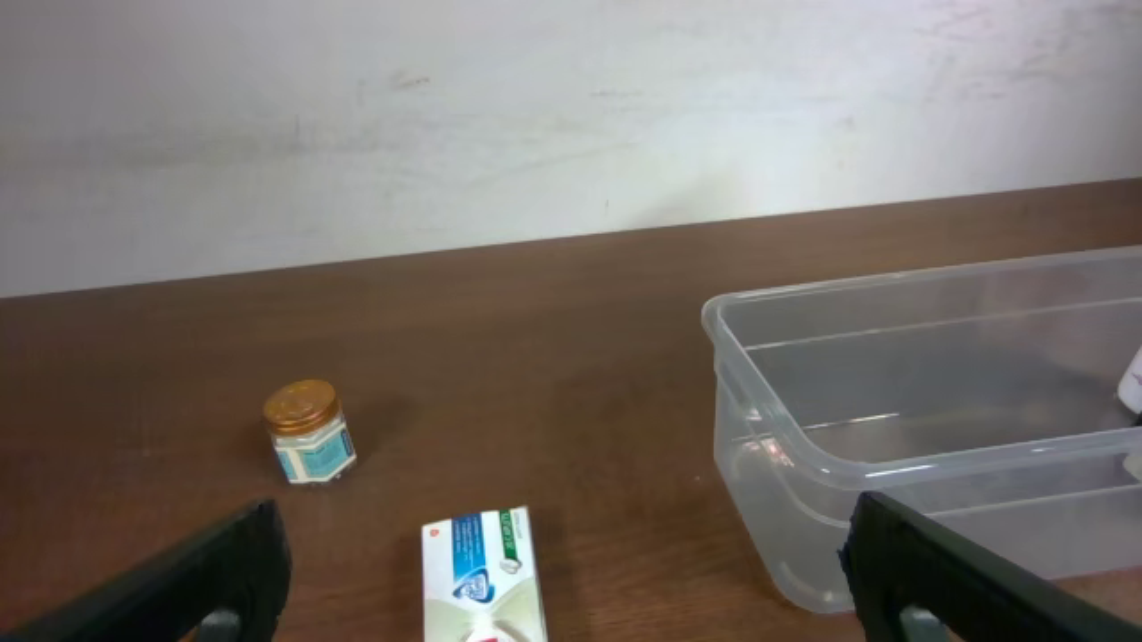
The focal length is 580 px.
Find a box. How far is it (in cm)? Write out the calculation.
Position in the image: (482, 578)
Edge pixels: (423, 578), (535, 574)
Size in pixels = √((535 - 423)² + (578 - 574)²) = 112 px
True size ≈ 4.9 cm
Distance = focal length · true size / size in pixels = 580 · 4.9 / 112 = 25.4 cm
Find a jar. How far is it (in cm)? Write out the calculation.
Position in the image: (307, 427)
Edge pixels: (294, 382), (323, 482)
Size in pixels = √((323 - 294)² + (482 - 382)²) = 104 px
True size ≈ 6.0 cm
Distance = focal length · true size / size in pixels = 580 · 6.0 / 104 = 33.5 cm
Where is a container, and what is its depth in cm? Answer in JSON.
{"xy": [918, 384], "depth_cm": 34.7}
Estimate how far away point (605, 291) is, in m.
0.521
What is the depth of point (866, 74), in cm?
60.6
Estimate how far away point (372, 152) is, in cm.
57.1
